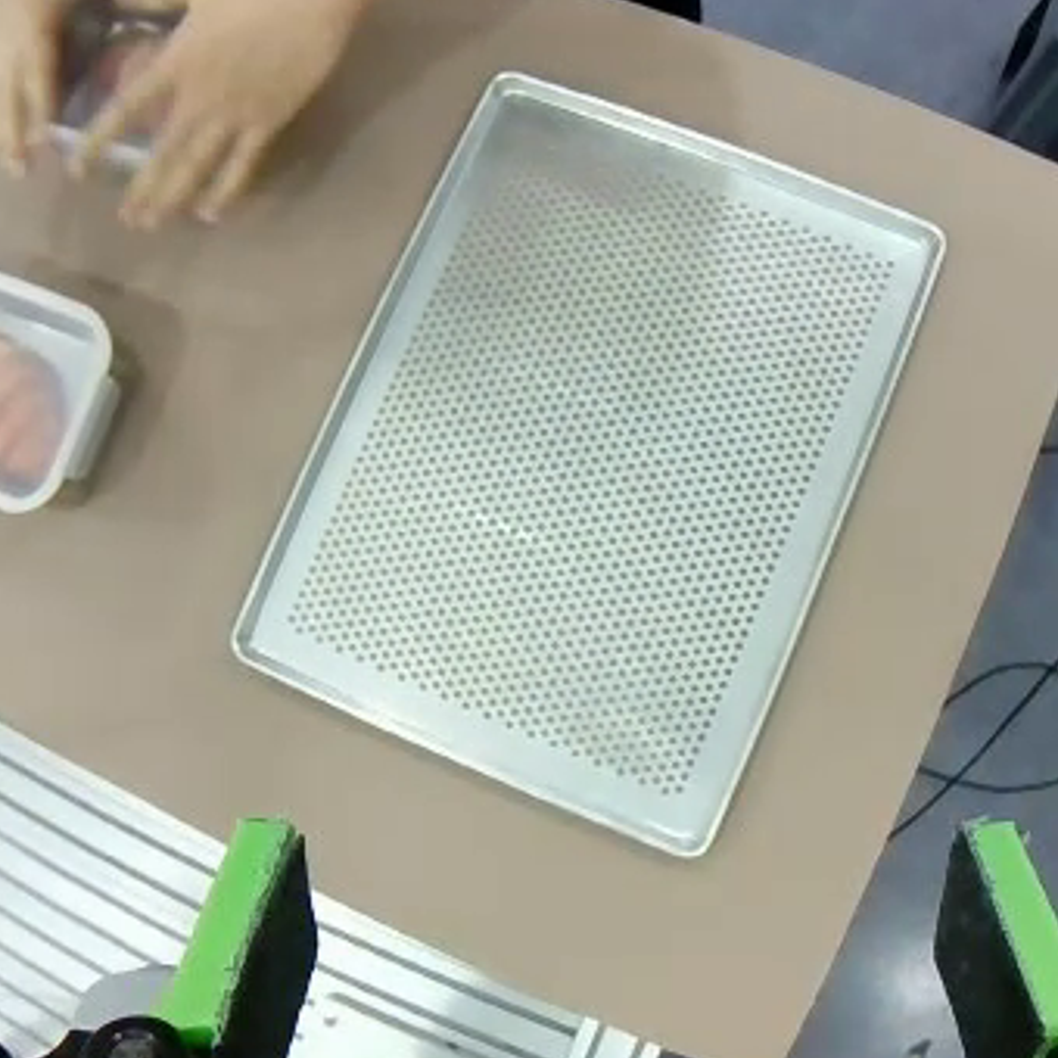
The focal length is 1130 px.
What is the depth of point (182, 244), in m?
0.695
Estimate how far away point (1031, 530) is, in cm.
153.9
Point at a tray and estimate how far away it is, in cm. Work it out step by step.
Location: (595, 462)
Edges: (461, 764), (722, 144)
Apparent size = sqrt((722 - 461)^2 + (764 - 144)^2) = 673 px
Physical size ≈ 40.9 cm
Depth = focal length * physical size / apparent size = 1130 * 40.9 / 673 = 68.7 cm
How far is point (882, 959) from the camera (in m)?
1.457
